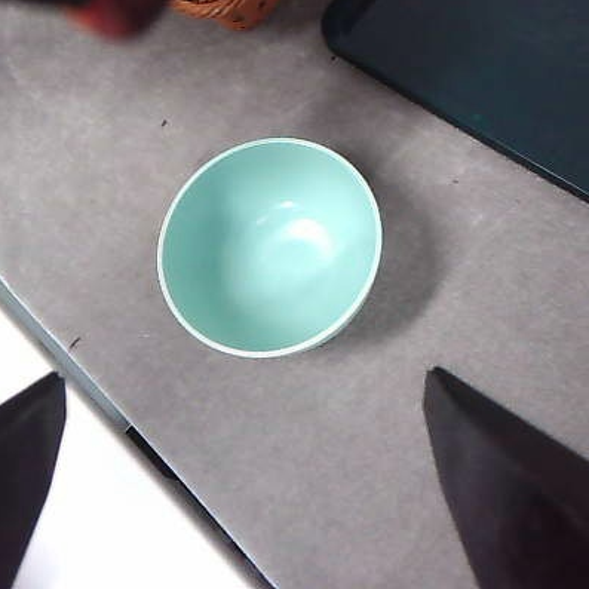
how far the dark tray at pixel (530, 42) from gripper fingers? 0.350 m
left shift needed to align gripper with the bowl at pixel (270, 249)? No
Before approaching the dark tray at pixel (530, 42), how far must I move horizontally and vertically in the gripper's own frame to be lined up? Right by 0.168 m / up by 0.032 m
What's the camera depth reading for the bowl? 0.397 m
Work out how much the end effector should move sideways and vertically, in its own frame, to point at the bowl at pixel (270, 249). Right by 0.015 m / down by 0.082 m
